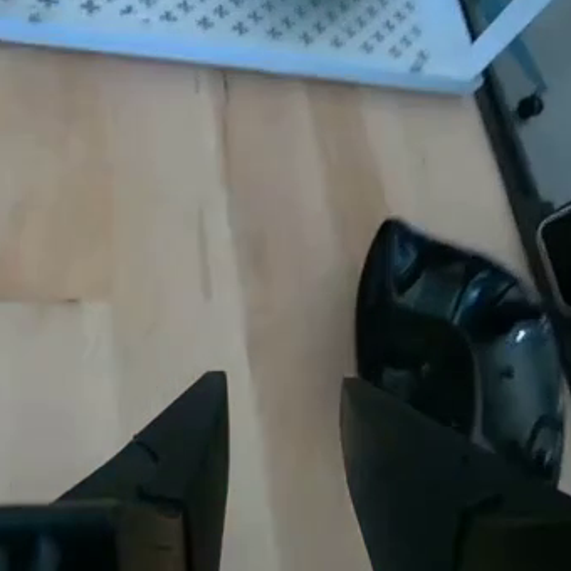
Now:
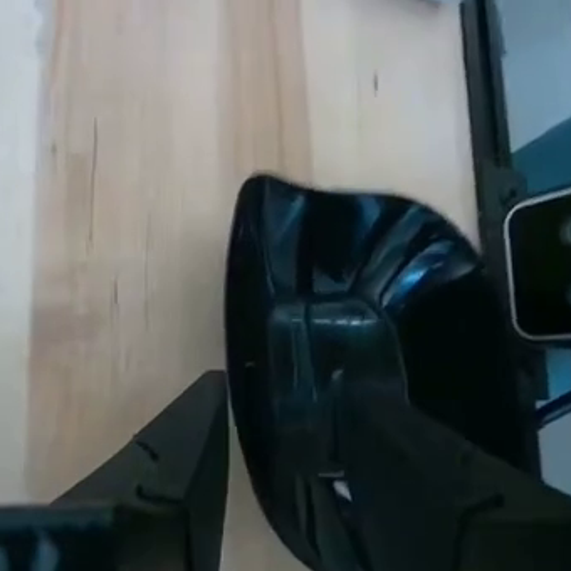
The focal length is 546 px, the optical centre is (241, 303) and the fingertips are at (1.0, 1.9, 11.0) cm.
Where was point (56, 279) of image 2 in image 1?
[256, 312]
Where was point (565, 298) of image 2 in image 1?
out of view
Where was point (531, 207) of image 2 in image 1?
[553, 220]
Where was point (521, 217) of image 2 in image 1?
[548, 228]
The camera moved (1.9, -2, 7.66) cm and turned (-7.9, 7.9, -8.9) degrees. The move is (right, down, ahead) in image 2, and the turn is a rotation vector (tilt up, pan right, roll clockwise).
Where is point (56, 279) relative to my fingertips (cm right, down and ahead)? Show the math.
Same point in image 1: (256, 312)
Lens distortion: small
Corrected for the turn = (256, 312) rotated by (7.9, -7.9, 8.9) degrees = (185, 233)
Shift in x = 185 − 56 = 129 px
Pixels from centre = 185 − 241 = -56 px
Depth = (focal length × move right − pixels from centre × move ahead) ÷ shift = (546 × 1.9 − (-56) × 7.66) ÷ 129 = (1037.4 − (-428.96)) ÷ 129 = 1466.36 ÷ 129 = 11.4 cm
Right of the camera = (x − centre x) × depth ÷ focal length = (56 − 241) × 11.4 ÷ 546 = -3.9 cm
Down from the camera = (y − centre y) × depth ÷ focal length = (279 − 303) × 11.4 ÷ 546 = -0.5 cm
From the fingertips = (right, down, depth) − fingertips = (-3.9, -0.5, 11.4) − (1.0, 1.9, 11.0) = (-4.9, -2.4, 0.4) cm
Between the fingers? no
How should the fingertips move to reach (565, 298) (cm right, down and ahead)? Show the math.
Same point in image 1: out of view, so can't triangulate
Estimated depth ≈ 15.4 cm
Right of the camera = (x − centre x) × depth ÷ focal length = (565 − 241) × 15.4 ÷ 546 = 9.1 cm
Down from the camera = (y − centre y) × depth ÷ focal length = (298 − 303) × 15.4 ÷ 546 = -0.1 cm
From the fingertips = (right, down, depth) − fingertips = (9.1, -0.1, 15.4) − (1.0, 1.9, 11.0) = (8.1, -2.0, 4.4) cm
Between the fingers? no
